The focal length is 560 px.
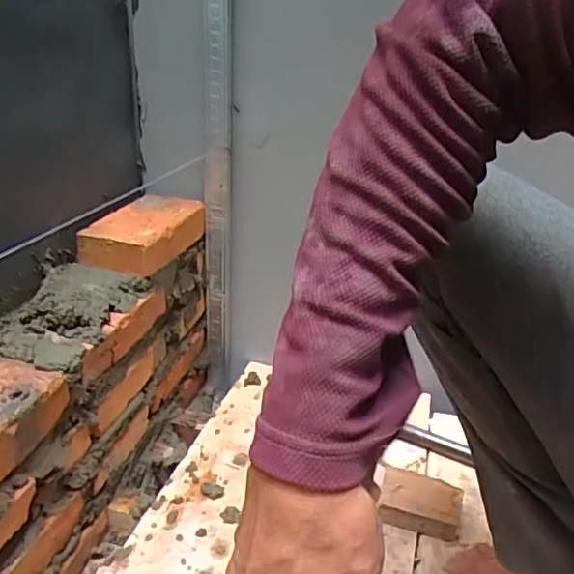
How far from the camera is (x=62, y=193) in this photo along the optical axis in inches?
26.79

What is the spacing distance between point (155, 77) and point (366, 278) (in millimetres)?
609

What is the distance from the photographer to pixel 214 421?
2.584ft

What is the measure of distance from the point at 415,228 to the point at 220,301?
0.625 meters

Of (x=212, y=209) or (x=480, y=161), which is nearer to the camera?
(x=480, y=161)

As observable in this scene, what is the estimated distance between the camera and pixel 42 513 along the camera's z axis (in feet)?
1.764

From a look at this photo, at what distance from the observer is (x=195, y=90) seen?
29.40 inches

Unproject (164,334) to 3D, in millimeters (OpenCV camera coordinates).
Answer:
(-163, 64, 752)

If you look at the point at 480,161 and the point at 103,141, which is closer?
the point at 480,161

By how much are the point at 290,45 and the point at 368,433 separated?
550 mm

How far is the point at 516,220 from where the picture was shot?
391 mm

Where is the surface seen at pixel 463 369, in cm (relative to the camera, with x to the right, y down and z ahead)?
(13.0, 6.1, 41.6)

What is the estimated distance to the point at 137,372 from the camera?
692mm

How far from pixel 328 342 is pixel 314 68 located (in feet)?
1.728

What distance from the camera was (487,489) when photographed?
48.6cm

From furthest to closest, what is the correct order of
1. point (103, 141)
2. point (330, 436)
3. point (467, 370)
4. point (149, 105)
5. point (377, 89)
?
point (149, 105) > point (103, 141) > point (467, 370) > point (377, 89) > point (330, 436)

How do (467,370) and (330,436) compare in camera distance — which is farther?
(467,370)

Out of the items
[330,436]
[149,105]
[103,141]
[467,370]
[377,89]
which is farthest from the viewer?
[149,105]

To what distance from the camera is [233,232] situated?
814 millimetres

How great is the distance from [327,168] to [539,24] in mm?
111

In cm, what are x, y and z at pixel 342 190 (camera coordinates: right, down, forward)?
(2.7, -4.6, 27.1)

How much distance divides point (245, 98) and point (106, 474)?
1.623 feet

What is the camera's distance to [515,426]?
0.421 meters
